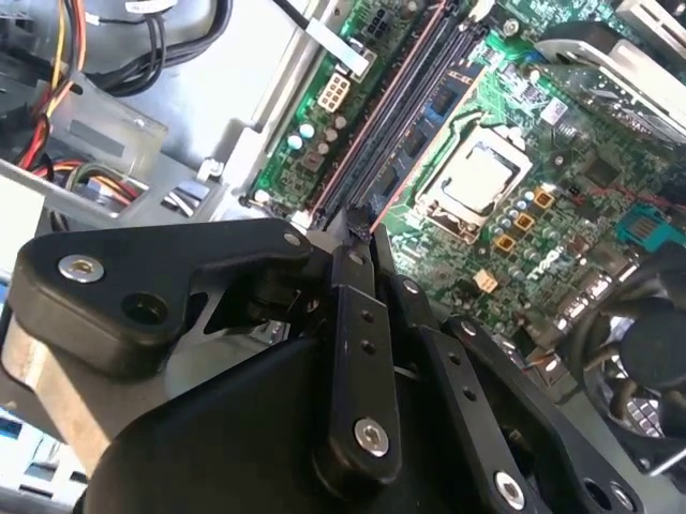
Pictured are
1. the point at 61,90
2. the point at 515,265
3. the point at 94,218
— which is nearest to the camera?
the point at 94,218

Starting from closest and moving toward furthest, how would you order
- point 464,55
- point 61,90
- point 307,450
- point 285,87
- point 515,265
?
point 307,450 → point 61,90 → point 464,55 → point 285,87 → point 515,265

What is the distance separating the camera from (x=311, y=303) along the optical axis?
11.1 centimetres

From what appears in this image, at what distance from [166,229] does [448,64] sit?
0.663 feet

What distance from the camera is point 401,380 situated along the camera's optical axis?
91mm

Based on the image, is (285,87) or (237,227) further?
(285,87)

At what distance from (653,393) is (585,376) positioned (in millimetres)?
38

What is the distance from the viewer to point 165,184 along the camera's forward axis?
0.777ft

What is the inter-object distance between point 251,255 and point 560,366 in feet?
0.89

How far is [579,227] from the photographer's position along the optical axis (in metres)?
0.29

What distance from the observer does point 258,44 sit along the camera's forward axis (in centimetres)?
24.8

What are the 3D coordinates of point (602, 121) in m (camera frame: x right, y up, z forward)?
(0.159, 0.082, 0.256)

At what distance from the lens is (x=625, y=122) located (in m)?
0.22

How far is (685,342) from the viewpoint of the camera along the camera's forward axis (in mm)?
208

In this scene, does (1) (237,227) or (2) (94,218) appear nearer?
(1) (237,227)

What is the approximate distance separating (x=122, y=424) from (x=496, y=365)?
83 millimetres

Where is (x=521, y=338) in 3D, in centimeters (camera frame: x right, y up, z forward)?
(13.7, -6.3, 32.2)

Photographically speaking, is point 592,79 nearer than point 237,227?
No

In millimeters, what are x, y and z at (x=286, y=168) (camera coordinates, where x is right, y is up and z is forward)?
(-34, 55, 265)

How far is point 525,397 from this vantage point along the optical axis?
9.7cm

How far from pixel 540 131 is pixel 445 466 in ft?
0.79

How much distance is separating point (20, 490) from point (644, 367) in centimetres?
29.4

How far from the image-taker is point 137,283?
0.237 ft
